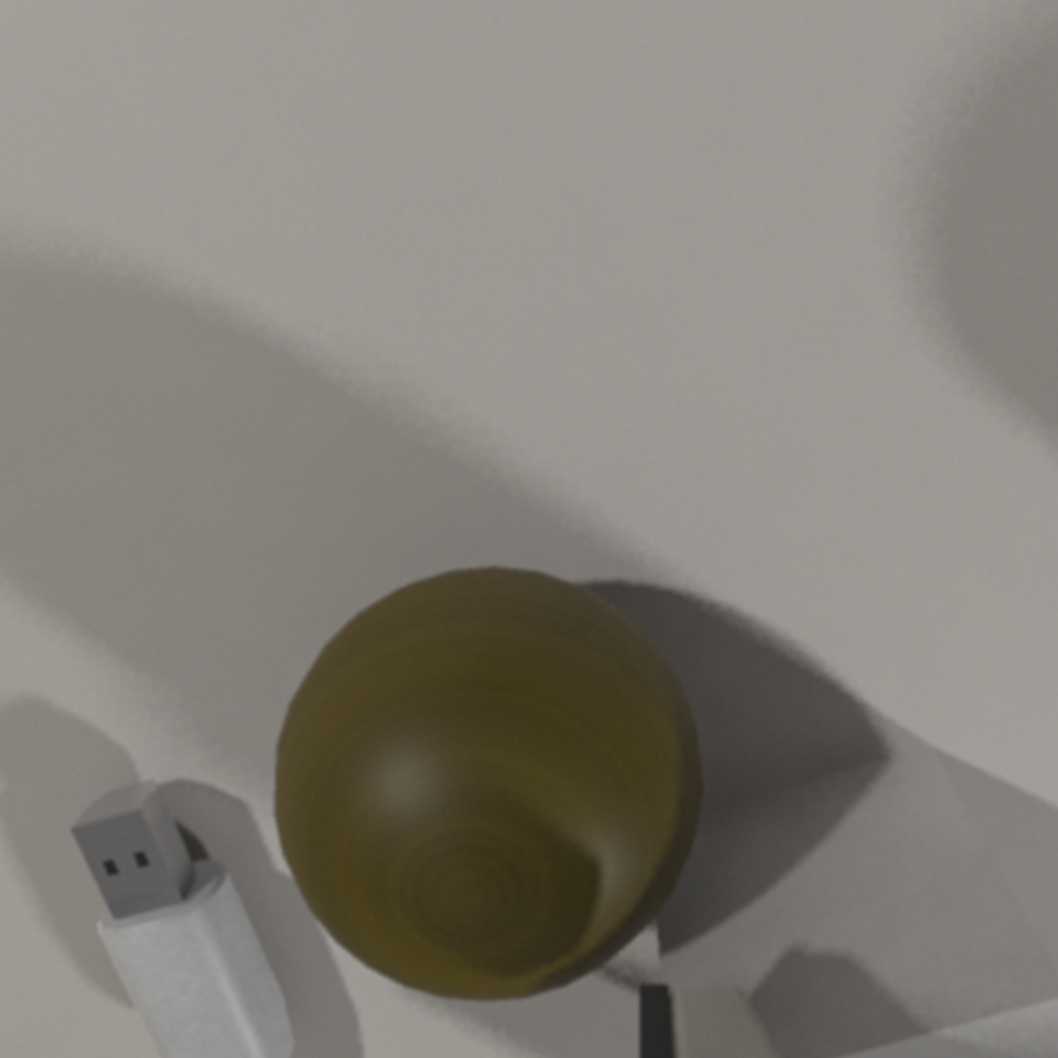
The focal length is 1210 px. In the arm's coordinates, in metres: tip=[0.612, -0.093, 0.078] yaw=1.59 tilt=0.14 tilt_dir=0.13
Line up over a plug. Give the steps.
Plug: at (184, 949)
Where the gripper would land: (324, 921)
Offset right in the picture ≈ -0.019 m
Offset up in the picture ≈ -0.013 m
Picture right, in the arm's axes = (cos(yaw), sin(yaw)) = (cos(1.59), sin(1.59)) = (-0.019, 1.000)
Picture up, in the arm's axes = (-sin(yaw), cos(yaw)) = (-1.000, -0.019)
Move = offset right × picture right + offset up × picture up = -0.019 × (-0.019, 1.000) + (-0.013) × (-1.000, -0.019) = (0.013, -0.019) m
Goal = tip + move = (0.612, -0.093) + (0.013, -0.019) = (0.625, -0.112) m
Distance to move = √(0.013² + (-0.019)²) = 0.023 m
Already lined up (within 0.02 m)? 0.023 ≥ 0.02, so no
